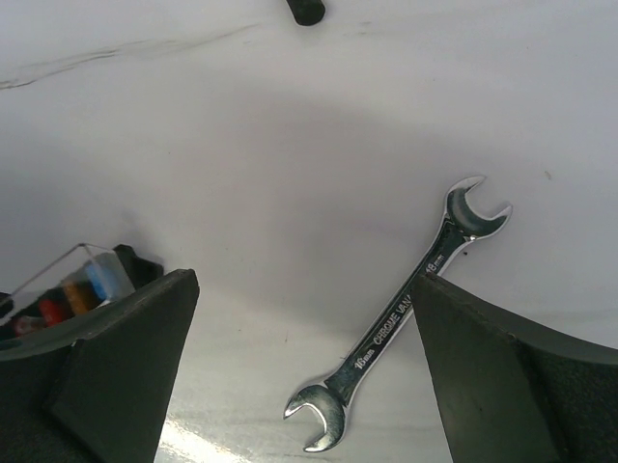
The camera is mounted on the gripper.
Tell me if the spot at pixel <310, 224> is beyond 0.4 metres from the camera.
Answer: no
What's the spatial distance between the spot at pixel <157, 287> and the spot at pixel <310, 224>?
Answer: roughly 0.116 metres
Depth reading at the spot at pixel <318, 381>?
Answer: roughly 0.203 metres
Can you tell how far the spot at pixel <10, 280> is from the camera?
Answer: roughly 0.242 metres
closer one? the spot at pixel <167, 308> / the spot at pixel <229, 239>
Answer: the spot at pixel <167, 308>
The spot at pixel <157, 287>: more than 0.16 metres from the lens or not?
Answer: no
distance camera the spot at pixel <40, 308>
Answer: roughly 0.201 metres
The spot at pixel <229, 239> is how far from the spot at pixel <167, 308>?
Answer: roughly 0.109 metres
